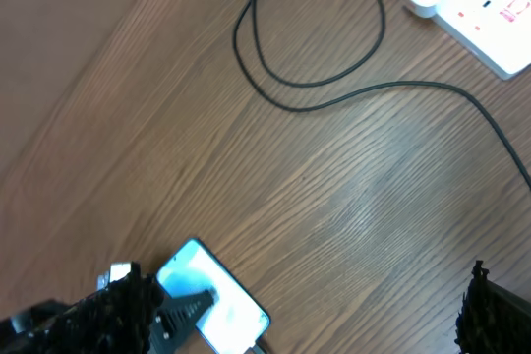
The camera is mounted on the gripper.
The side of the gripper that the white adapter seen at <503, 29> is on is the right.
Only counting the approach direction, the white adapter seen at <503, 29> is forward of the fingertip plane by 0.28 m.
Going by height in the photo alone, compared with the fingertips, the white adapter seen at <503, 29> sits higher.
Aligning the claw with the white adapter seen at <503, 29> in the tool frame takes 0.19 m to the right and 0.07 m up.
